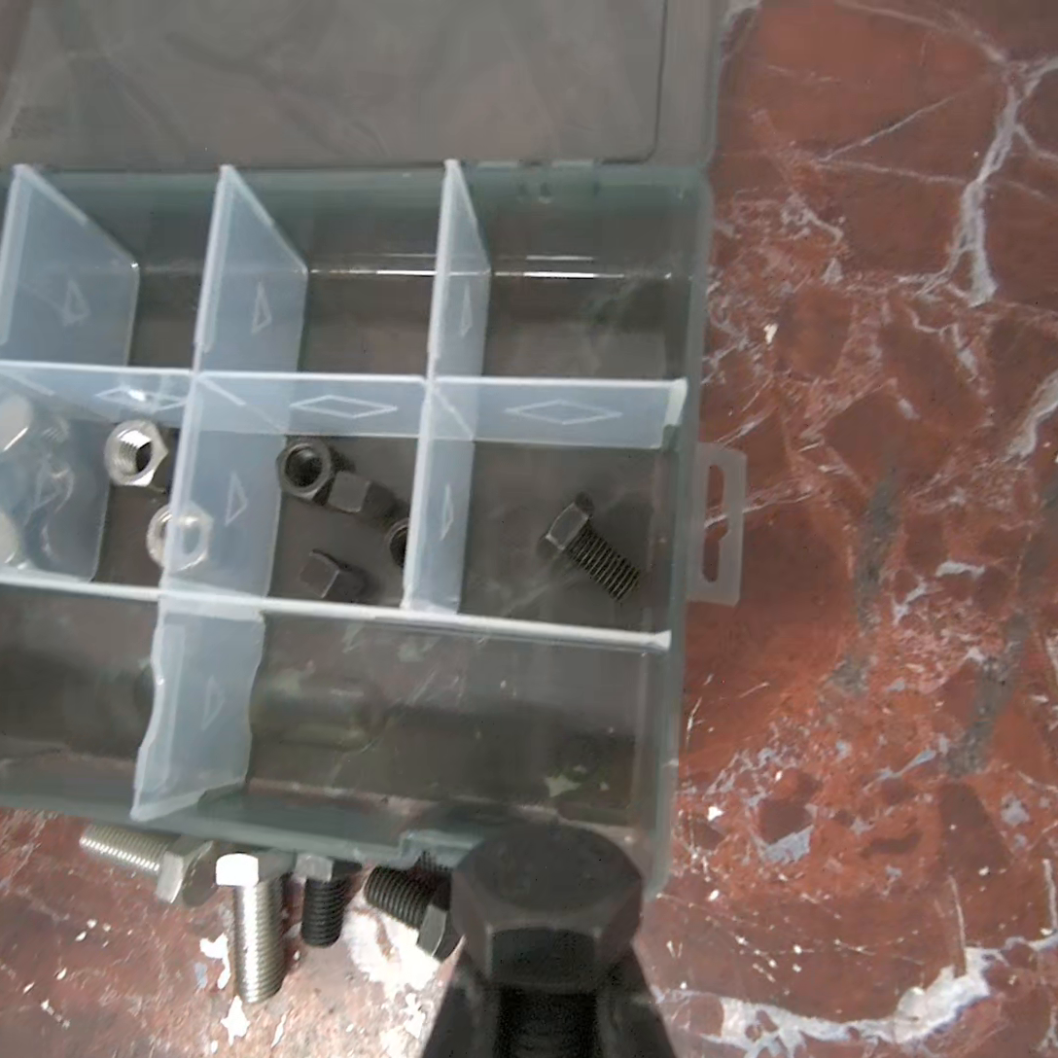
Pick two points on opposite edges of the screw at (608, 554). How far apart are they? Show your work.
Physical size ≈ 3.4 cm
Opposite edges: (561, 514), (637, 579)
Apparent size = √((637 - 561)² + (579 - 514)²) = 100 px
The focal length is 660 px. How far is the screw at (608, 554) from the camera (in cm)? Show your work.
Depth = focal length · physical size / apparent size = 660 · 3.4 / 100 = 22.4 cm
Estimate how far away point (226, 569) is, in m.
0.218
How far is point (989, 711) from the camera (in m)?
0.213
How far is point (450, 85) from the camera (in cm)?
25.9
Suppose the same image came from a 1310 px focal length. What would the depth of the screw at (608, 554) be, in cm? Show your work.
Depth = focal length · physical size / apparent size = 1310 · 3.4 / 100 = 44.5 cm
